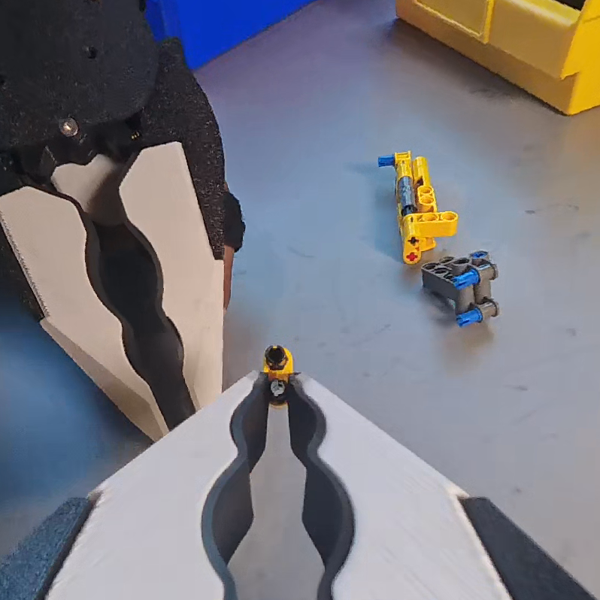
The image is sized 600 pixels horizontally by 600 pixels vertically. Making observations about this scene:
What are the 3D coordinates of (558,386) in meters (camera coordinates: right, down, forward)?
(0.095, 0.035, 0.223)

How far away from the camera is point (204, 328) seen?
20.9 centimetres

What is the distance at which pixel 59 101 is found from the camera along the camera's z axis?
0.690 feet

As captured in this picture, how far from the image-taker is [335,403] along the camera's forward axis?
0.390ft

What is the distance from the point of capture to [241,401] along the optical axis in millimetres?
120

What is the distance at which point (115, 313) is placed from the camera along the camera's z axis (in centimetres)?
20.8

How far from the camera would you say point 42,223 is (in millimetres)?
207

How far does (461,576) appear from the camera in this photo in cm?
7.5

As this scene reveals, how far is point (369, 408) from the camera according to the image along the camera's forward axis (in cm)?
22.2

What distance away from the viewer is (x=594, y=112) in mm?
371
